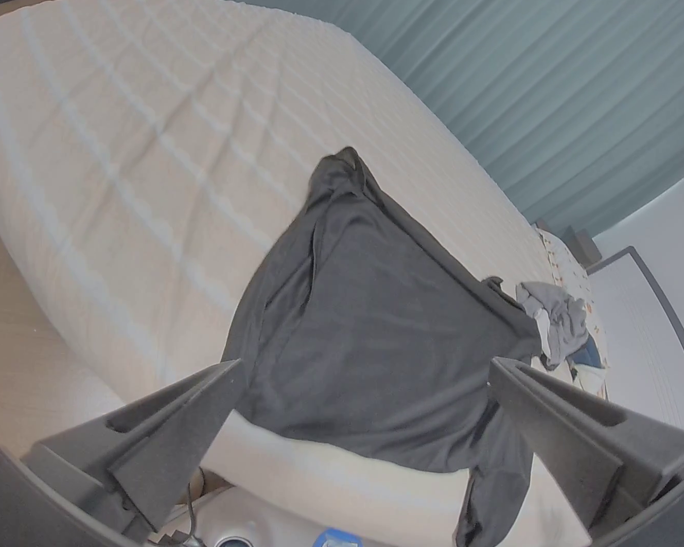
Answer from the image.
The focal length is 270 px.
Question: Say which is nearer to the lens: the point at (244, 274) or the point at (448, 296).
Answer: The point at (244, 274).

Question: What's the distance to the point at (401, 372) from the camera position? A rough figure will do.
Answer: About 30 cm.

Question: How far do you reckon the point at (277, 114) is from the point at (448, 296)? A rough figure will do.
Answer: About 41 cm.

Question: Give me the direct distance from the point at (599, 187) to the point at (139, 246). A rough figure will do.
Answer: About 209 cm.

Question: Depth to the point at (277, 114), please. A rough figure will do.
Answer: About 38 cm.

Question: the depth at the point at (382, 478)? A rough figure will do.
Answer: About 23 cm.

